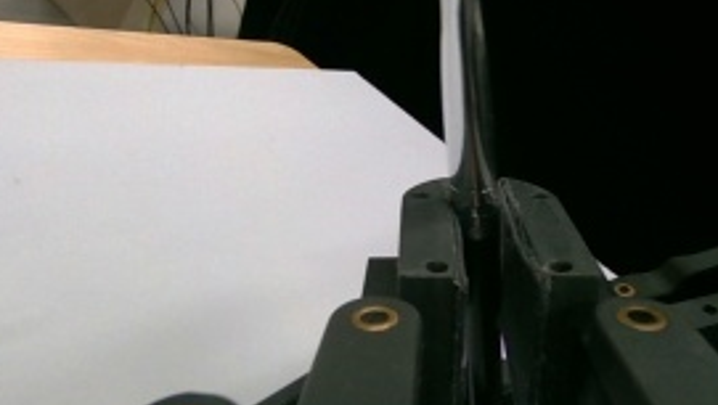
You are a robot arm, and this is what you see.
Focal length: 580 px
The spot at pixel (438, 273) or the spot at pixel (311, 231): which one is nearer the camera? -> The spot at pixel (438, 273).
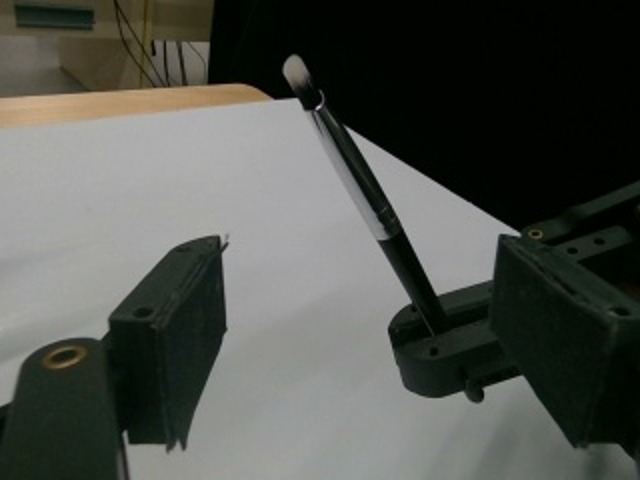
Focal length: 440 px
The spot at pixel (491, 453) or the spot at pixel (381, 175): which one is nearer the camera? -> The spot at pixel (491, 453).
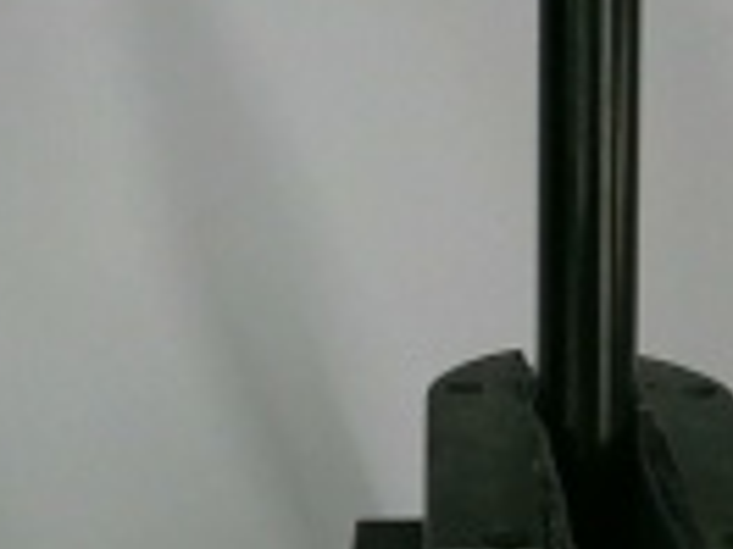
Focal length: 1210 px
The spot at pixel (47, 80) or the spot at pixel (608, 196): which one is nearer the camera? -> The spot at pixel (608, 196).
